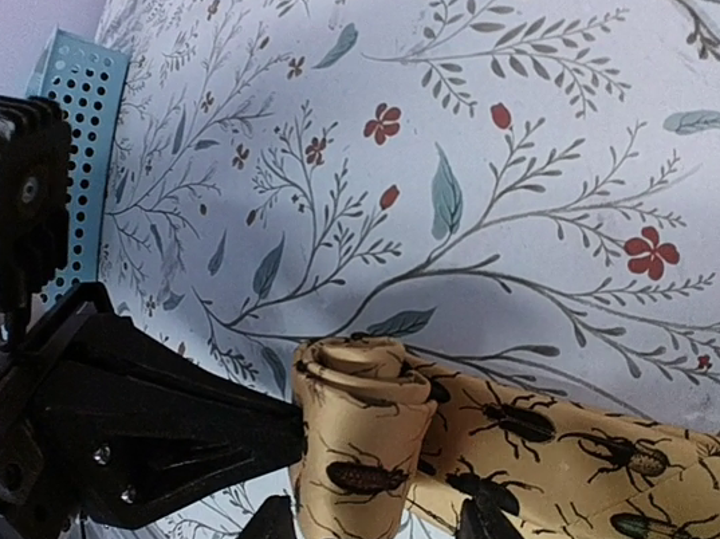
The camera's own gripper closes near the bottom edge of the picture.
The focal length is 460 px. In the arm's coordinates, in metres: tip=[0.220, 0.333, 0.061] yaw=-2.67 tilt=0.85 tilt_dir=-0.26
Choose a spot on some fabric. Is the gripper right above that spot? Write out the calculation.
Fabric: at (575, 236)
Spot straight below the gripper: (469, 465)
Error right in the picture ≈ 0.030 m
Error up in the picture ≈ 0.066 m
Picture right, in the arm's axes = (cos(yaw), sin(yaw)) = (cos(-2.67), sin(-2.67)) = (-0.891, -0.454)
Picture up, in the arm's axes = (-sin(yaw), cos(yaw)) = (0.454, -0.891)
Move = error right × picture right + error up × picture up = 0.030 × (-0.891, -0.454) + 0.066 × (0.454, -0.891) = (0.003, -0.072) m
New position = tip + move = (0.220, 0.333) + (0.003, -0.072) = (0.223, 0.261) m
Length of the move = √(0.003² + (-0.072)²) = 0.072 m
Lined up (within 0.02 m)? 0.072 ≥ 0.02, so no
